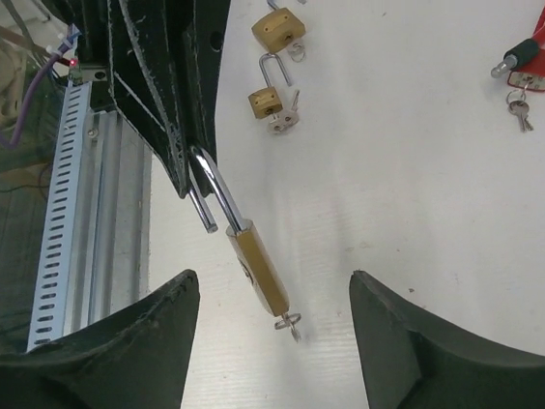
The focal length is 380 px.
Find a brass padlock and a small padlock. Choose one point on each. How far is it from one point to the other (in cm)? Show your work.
Brass padlock: pixel (265, 102), depth ≈ 38.4 cm
Small padlock: pixel (280, 28), depth ≈ 40.9 cm
Offset across the image ≈ 9.1 cm
Depth offset = 40.9 − 38.4 = 2.5 cm
Straight-line distance = √(offset across the image² + depth offset²) = √(9.1² + 2.5²) = 9.4 cm
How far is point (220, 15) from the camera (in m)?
0.187
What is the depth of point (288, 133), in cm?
37.9
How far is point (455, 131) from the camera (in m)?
0.342
